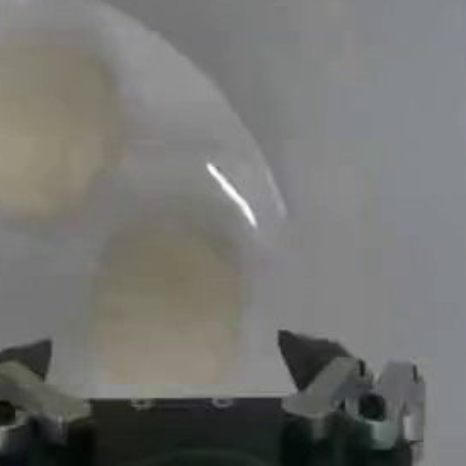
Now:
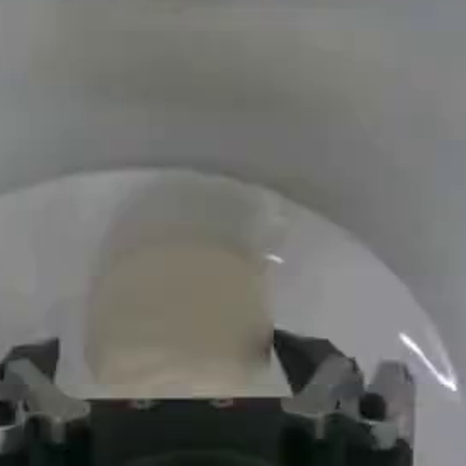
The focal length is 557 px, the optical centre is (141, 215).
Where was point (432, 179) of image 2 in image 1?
[248, 49]
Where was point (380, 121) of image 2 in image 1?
out of view
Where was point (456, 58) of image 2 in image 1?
out of view
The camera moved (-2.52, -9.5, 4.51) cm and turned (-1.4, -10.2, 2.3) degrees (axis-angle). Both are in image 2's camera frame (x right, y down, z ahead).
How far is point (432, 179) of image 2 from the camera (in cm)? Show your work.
Same point in image 1: (248, 49)
Lens distortion: small
With the camera's turn undone = (248, 49) rotated by (1.4, 10.2, -2.3) degrees = (349, 19)
Disparity in y = 19 - 179 = -160 px
Pixels from centre = 19 - 215 = -196 px
Depth = (focal length · move down - pixels from centre · move ahead) / disparity = (557 · (-9.5) - (-196) · 4.51) / (-160) = (-5291.5 - (-883.96)) / (-160) = -4407.54 / (-160) = 27.5 cm
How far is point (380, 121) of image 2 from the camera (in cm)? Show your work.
Same point in image 1: out of view, so can't triangulate
Depth ≈ 27.0 cm
